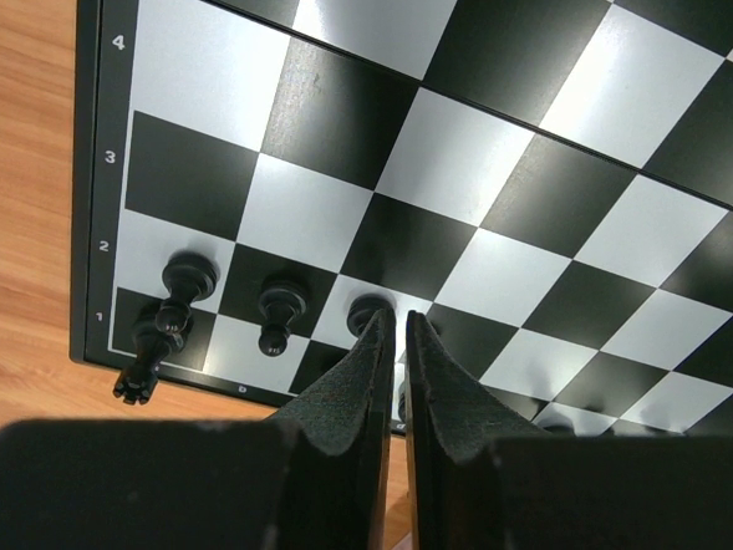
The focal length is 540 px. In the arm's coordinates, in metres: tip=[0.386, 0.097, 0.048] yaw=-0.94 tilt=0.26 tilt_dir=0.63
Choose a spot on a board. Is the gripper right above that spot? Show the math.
Board: pixel (571, 148)
Where the gripper would land: (399, 276)
Offset right in the picture ≈ 0.044 m
Offset up in the picture ≈ 0.043 m
Picture right, in the arm's axes = (cos(yaw), sin(yaw)) = (cos(-0.94), sin(-0.94)) = (0.590, -0.808)
Picture up, in the arm's axes = (-sin(yaw), cos(yaw)) = (0.808, 0.590)
Move = offset right × picture right + offset up × picture up = 0.044 × (0.590, -0.808) + 0.043 × (0.808, 0.590) = (0.061, -0.010) m
Goal = tip + move = (0.386, 0.097) + (0.061, -0.010) = (0.447, 0.087) m
Distance to move = √(0.061² + (-0.010)²) = 0.062 m
Lined up (within 0.02 m)? 0.062 ≥ 0.02, so no
